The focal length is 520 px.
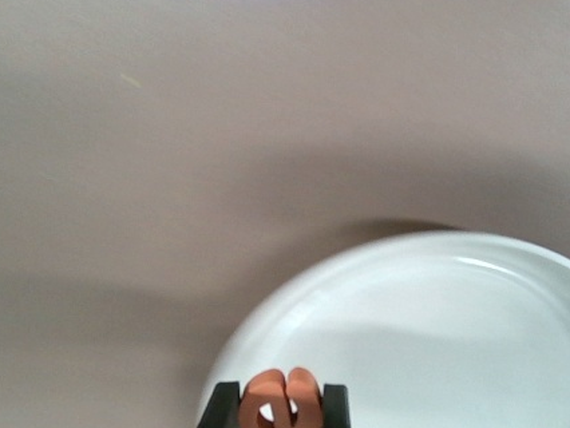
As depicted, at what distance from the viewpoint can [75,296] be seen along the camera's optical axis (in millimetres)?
228

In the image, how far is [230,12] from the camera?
195 millimetres

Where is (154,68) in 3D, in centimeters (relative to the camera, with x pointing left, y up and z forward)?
(4.9, 5.5, 20.1)

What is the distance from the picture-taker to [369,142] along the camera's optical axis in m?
0.21

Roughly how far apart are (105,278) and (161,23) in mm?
107

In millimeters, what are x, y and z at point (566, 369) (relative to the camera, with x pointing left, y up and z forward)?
(-127, -70, 223)

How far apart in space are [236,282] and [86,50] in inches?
4.27

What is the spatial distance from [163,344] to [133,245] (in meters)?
0.05

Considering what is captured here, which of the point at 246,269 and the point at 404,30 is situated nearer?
the point at 404,30

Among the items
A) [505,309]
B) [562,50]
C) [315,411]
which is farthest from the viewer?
[505,309]

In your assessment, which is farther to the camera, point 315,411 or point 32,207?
point 32,207

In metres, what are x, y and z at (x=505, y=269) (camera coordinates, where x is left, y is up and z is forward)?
(-0.090, -0.023, 0.206)

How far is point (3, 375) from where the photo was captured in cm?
24.0

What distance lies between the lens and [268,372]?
0.16 m

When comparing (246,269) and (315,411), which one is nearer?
(315,411)

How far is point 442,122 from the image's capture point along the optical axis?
20.2cm

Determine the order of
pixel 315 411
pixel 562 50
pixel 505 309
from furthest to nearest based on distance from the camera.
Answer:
1. pixel 505 309
2. pixel 562 50
3. pixel 315 411

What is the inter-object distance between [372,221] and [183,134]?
0.08 m

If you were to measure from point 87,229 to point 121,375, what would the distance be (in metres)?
0.07

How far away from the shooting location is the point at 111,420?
24.4 centimetres

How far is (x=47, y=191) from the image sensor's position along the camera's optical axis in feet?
0.71

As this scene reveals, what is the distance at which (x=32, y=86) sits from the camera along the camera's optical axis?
205 millimetres

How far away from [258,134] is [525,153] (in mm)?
108
